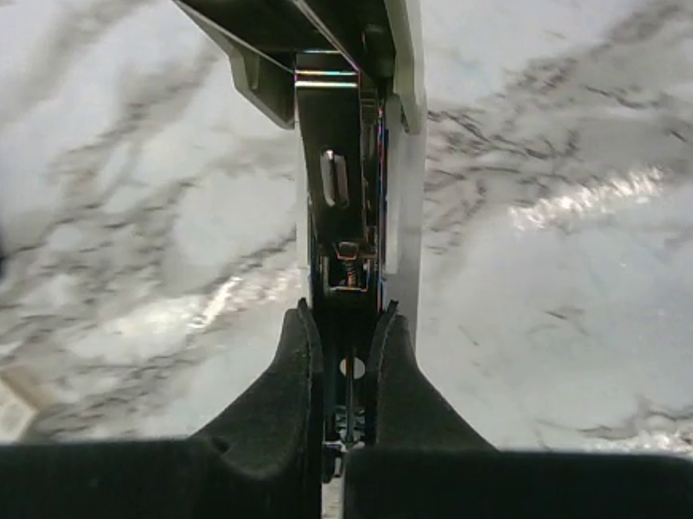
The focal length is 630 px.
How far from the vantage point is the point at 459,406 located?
0.879 feet

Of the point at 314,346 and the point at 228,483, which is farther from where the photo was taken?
the point at 314,346

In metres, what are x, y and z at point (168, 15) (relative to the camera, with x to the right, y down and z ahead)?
(-0.087, -0.119, 0.306)

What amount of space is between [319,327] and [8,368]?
0.842 feet

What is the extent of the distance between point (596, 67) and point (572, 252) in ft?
0.255

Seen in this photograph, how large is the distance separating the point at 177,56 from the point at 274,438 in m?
0.265

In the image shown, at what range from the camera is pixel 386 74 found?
4.53 inches

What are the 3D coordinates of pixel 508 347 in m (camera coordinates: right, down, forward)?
(0.069, 0.037, 0.262)

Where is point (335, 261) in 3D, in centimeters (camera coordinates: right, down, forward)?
(-0.2, 0.0, 13.1)

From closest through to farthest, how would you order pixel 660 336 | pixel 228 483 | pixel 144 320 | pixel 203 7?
pixel 228 483 → pixel 203 7 → pixel 660 336 → pixel 144 320

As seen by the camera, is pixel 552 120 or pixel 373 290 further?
pixel 552 120

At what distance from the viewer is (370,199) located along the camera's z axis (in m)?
0.123

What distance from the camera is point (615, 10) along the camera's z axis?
0.251 metres

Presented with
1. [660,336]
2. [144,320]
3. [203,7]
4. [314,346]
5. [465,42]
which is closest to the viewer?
[203,7]

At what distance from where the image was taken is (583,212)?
10.02 inches

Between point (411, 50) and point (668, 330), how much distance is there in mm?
192

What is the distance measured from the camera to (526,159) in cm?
26.1

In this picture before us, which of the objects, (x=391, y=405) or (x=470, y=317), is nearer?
(x=391, y=405)

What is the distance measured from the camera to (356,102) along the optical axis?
4.33 inches

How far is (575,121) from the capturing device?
255 millimetres

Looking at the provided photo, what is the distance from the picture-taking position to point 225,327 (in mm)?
297

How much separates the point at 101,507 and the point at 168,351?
0.283 meters

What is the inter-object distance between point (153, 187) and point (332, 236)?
0.203 meters
